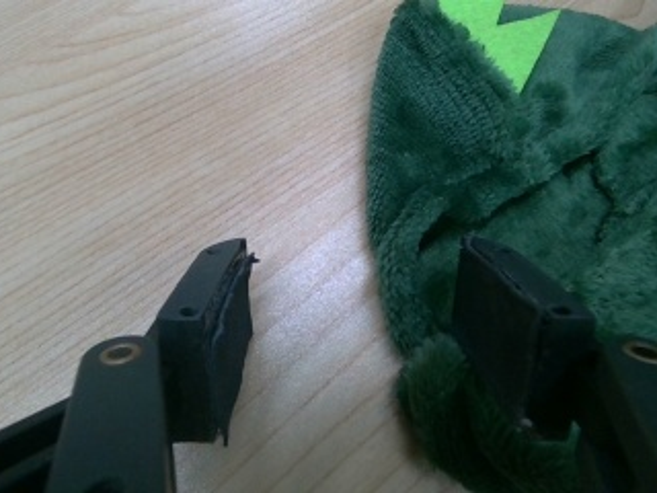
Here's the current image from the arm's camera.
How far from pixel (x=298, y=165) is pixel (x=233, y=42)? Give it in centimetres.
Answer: I get 5.0 cm.
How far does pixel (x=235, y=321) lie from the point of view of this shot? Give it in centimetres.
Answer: Around 8.2 cm.
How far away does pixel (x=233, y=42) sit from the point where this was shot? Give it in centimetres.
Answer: 14.1 cm, roughly.
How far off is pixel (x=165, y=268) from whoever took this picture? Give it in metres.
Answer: 0.114 m.
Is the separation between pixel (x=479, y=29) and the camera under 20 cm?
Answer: yes
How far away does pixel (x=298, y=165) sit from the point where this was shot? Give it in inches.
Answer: The depth is 5.0 in.
